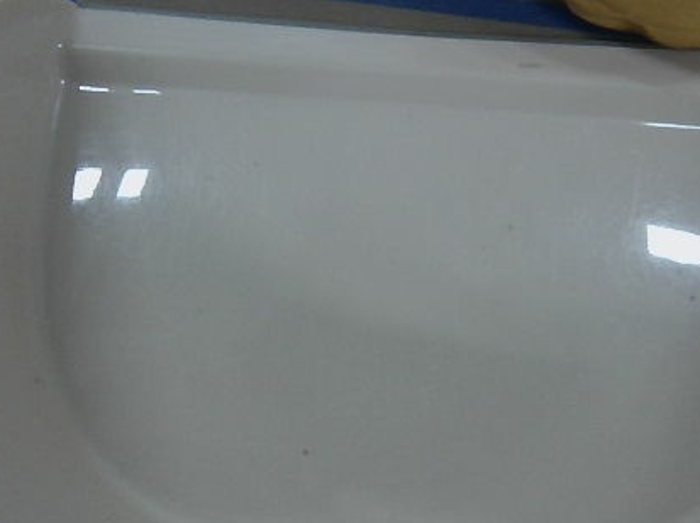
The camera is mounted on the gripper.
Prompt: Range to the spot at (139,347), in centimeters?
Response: I'd say 20.3 cm.

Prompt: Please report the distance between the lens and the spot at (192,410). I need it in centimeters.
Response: About 19.6 cm.

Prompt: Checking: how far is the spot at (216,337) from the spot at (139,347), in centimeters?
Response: It's about 1.9 cm.

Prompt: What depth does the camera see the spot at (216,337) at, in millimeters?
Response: I'd say 203 mm.

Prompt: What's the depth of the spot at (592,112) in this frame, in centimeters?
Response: Close to 22.4 cm.

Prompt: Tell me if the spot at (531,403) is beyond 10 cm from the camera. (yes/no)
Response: yes

